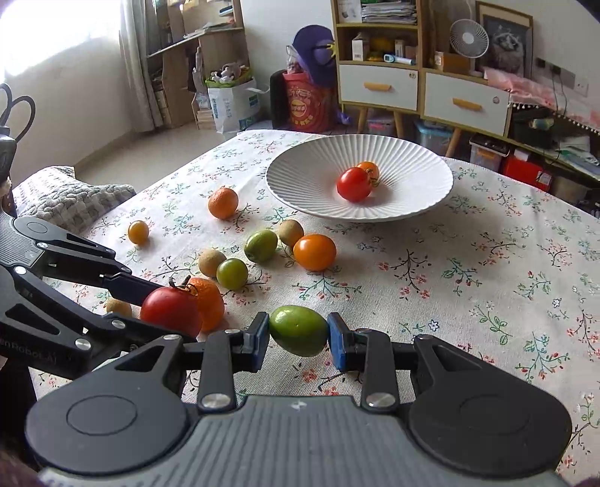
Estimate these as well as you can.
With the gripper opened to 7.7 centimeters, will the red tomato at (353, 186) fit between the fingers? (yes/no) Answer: Yes
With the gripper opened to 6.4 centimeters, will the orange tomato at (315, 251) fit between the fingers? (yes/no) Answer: Yes
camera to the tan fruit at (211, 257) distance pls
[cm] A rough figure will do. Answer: 24 centimeters or so.
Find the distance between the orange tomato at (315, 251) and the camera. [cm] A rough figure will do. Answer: 23 centimeters, roughly.
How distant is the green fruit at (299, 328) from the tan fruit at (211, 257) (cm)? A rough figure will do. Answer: Somewhere around 14 centimeters.
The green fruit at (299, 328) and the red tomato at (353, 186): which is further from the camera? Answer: The red tomato is further away.
